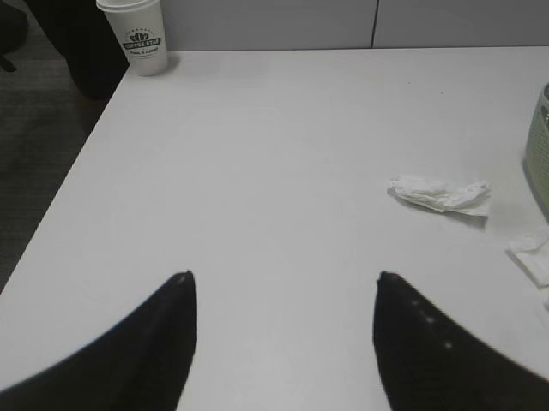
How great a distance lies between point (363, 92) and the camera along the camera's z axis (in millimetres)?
614

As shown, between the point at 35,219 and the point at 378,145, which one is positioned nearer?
the point at 378,145

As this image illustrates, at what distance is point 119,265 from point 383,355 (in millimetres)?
358

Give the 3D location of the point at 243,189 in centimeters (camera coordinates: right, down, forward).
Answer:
(-3.9, -0.5, 48.4)

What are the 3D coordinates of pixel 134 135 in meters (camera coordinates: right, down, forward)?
(-0.188, -0.076, 0.556)

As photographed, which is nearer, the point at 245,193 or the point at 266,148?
the point at 245,193

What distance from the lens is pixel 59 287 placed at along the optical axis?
15.75 inches

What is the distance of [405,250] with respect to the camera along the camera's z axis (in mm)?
420

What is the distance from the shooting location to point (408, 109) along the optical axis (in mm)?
584

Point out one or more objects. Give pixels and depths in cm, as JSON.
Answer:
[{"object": "paper coffee cup", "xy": [138, 36], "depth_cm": 60.6}]

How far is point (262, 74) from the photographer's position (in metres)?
0.66

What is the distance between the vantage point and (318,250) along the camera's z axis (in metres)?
0.42

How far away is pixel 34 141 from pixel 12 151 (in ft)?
0.27

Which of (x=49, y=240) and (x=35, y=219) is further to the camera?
(x=35, y=219)

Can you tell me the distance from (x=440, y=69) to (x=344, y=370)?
0.49 metres

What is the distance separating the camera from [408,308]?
0.310ft

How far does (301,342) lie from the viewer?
0.36 meters

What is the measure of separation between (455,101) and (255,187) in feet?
1.04
